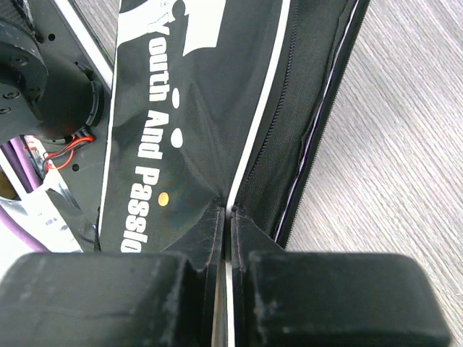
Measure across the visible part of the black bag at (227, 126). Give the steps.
Actual size ≈ 15.9 cm
Edge pixels: (110, 126), (324, 126)
Size in the image = 324 - 110 = 214 px
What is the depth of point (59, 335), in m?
0.029
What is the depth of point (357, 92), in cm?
21.2
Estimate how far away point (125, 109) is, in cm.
20.0
